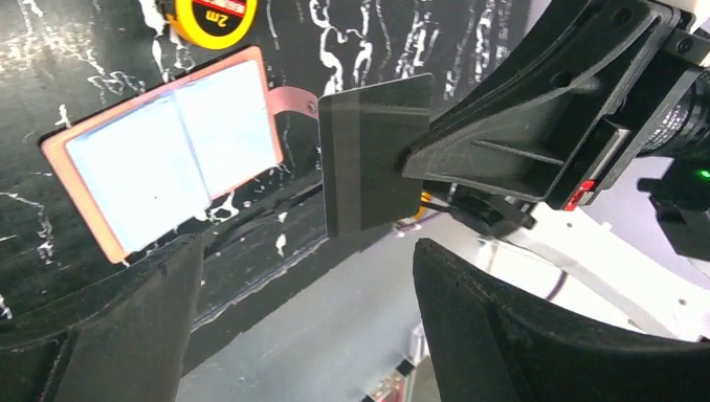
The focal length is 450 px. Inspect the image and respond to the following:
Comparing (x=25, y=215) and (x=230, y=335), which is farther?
(x=230, y=335)

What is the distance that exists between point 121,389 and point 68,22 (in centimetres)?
22.4

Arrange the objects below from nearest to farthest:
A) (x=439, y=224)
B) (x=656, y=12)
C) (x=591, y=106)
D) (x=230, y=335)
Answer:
(x=656, y=12), (x=591, y=106), (x=230, y=335), (x=439, y=224)

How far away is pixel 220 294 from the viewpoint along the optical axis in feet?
1.384

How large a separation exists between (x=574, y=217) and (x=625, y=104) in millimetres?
287

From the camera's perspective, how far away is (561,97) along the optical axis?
22.1 cm

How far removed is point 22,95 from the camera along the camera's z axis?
0.226 metres

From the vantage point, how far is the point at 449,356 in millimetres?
114

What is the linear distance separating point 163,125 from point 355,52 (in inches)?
7.71

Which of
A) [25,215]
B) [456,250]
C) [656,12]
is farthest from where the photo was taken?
[456,250]

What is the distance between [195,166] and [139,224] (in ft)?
0.183

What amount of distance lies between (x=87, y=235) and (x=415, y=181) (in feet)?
0.726

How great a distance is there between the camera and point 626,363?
5.2 cm

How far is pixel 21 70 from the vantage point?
0.221 metres

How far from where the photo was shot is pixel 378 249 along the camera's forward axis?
2.007 feet

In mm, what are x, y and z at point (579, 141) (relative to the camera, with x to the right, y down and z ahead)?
(106, -28, 223)

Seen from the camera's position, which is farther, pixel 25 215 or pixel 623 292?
pixel 623 292

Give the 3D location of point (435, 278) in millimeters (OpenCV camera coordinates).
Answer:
(21, 21, 125)

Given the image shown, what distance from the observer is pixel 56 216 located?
0.268m

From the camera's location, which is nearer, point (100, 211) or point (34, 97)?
point (34, 97)

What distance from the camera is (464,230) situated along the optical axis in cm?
74.7

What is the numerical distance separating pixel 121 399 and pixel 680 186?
325 mm

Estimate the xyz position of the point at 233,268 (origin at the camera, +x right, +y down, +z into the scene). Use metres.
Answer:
(-0.115, 0.064, 0.419)
